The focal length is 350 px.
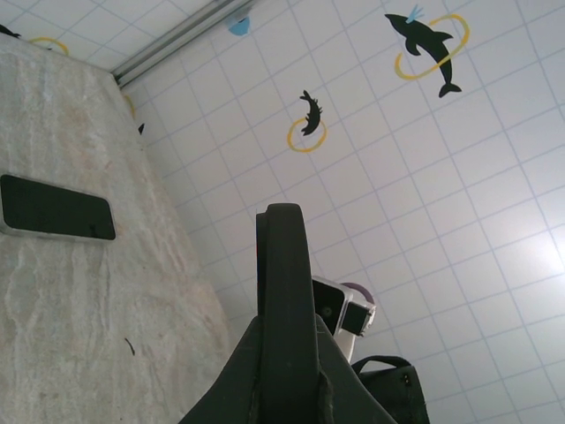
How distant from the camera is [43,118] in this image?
48.0 centimetres

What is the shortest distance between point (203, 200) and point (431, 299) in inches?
20.14

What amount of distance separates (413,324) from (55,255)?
0.634 meters

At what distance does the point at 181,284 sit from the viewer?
61.0 centimetres

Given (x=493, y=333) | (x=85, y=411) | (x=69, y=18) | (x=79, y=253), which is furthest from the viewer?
(x=493, y=333)

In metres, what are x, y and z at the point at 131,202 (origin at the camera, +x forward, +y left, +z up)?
(0.580, 0.251, 0.018)

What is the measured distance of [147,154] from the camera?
26.90 inches

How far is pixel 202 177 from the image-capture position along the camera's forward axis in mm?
748

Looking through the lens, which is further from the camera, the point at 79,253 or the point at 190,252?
the point at 190,252

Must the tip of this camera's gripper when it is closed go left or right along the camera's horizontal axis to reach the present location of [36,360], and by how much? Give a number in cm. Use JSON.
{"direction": "left", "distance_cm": 24.8}

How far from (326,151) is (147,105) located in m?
0.402

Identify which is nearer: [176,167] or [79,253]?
[79,253]

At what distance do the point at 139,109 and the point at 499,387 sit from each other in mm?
943

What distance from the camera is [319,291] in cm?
28.4

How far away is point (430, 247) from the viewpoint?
0.668 m

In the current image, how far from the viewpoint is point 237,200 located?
2.421ft

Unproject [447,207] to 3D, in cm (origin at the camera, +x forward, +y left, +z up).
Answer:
(65.0, -31.2, 1.2)

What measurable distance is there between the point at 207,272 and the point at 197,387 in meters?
0.279

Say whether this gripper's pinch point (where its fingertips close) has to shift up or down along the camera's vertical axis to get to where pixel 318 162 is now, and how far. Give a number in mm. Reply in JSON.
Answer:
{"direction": "up", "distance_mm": 135}

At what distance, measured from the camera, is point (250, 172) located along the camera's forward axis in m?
0.723

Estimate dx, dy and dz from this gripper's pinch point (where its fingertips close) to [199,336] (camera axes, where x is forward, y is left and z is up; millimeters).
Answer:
(501, 143, -180)

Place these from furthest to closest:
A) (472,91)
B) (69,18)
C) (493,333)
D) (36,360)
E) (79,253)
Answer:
(493,333) → (472,91) → (69,18) → (79,253) → (36,360)

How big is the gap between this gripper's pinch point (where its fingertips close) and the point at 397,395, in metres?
0.262

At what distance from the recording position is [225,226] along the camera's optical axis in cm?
75.3

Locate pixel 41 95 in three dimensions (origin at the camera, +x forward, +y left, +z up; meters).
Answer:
(0.496, 0.348, 0.171)

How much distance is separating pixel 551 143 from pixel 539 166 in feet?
0.138

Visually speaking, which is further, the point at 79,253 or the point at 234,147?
the point at 234,147
